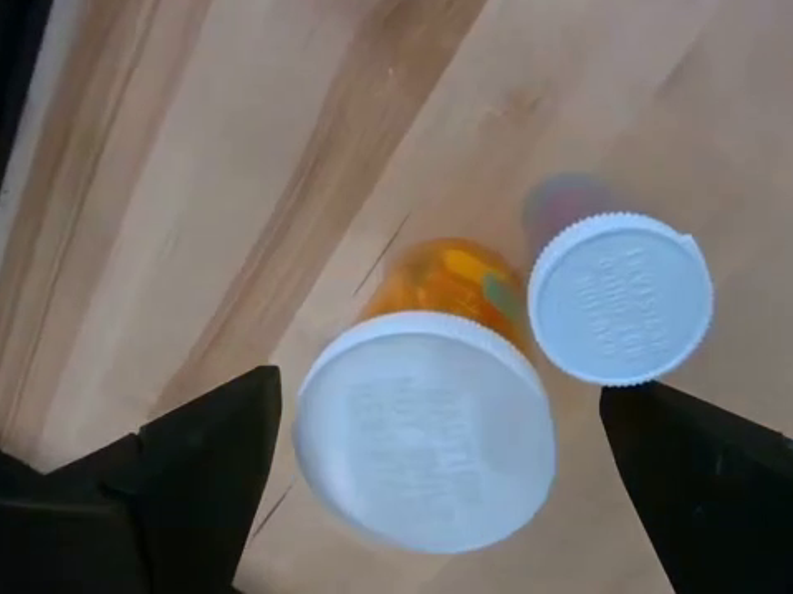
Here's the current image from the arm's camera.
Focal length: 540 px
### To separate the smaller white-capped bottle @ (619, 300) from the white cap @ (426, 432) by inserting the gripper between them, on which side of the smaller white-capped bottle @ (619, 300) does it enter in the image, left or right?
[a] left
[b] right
[a] left

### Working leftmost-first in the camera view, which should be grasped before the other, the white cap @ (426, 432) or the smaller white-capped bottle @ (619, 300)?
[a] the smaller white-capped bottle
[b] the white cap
[b] the white cap

